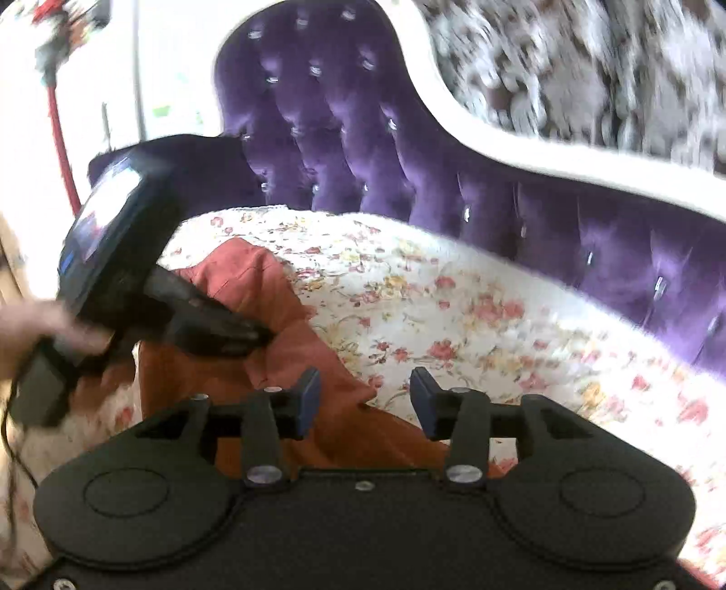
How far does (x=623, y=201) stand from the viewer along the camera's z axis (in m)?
0.290

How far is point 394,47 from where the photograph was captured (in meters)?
0.441

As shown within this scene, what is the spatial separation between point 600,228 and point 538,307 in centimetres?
12.6

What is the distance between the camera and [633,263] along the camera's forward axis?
11.50 inches

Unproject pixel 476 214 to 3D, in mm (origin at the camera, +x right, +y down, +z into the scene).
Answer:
(151, -126, 444)

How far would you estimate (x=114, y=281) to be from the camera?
127 mm

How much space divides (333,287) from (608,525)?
356 millimetres

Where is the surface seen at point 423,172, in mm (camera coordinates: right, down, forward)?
(84, -203, 486)

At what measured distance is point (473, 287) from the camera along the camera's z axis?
0.366 m

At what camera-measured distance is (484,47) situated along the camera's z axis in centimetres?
37.2

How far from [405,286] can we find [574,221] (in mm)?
221

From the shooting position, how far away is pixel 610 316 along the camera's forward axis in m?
0.308

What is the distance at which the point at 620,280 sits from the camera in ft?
1.013

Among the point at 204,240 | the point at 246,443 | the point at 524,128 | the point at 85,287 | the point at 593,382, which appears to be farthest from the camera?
the point at 204,240

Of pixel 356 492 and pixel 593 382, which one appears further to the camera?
pixel 593 382

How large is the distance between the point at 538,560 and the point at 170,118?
3.075 ft

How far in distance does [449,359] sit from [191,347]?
20.5cm

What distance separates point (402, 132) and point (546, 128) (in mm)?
224

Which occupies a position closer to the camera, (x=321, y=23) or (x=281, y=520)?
(x=281, y=520)

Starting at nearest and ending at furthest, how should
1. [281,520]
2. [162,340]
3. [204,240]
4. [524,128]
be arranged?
[281,520]
[162,340]
[524,128]
[204,240]

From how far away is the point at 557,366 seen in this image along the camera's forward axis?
0.262 metres

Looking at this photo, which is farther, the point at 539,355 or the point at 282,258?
the point at 282,258

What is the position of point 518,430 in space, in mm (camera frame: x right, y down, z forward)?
(40, 33, 80)
